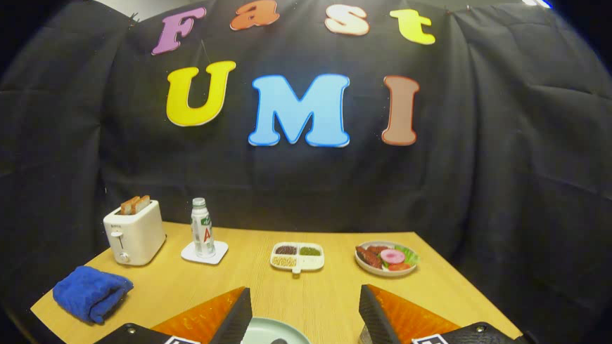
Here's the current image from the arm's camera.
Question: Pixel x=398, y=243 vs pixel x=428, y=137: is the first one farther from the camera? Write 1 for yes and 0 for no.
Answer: 0

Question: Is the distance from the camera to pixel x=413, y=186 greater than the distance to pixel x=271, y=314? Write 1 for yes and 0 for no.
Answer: 1

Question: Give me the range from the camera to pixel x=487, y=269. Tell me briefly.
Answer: Roughly 61.8 centimetres from the viewpoint.

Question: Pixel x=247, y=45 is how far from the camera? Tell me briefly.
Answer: I'd say 81.0 centimetres.

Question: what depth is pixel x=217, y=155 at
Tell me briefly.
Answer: It's 83.4 centimetres away.

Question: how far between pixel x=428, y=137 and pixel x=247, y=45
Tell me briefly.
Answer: Looks like 84.9 centimetres.

